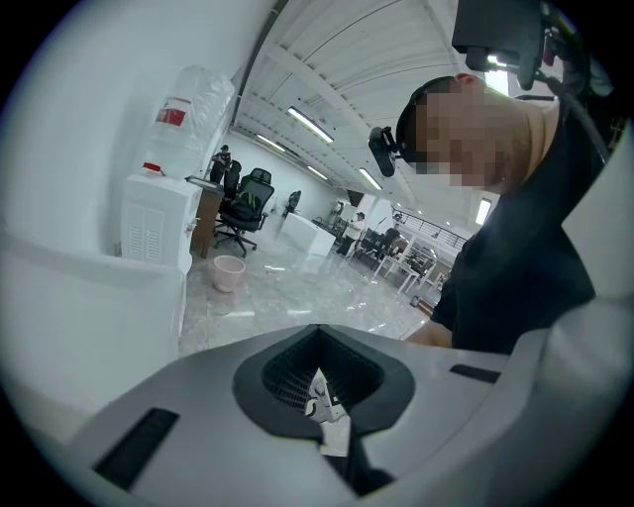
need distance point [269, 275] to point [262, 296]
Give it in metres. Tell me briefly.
Looks like 0.47 metres.

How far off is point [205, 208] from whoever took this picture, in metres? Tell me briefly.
Depth: 1.17 metres.

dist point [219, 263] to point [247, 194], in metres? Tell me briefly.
The distance is about 1.31 metres.

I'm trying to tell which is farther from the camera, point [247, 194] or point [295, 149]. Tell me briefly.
I'd go with point [295, 149].

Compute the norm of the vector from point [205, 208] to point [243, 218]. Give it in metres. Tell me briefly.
0.81 metres or so.

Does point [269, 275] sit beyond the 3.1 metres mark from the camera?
No

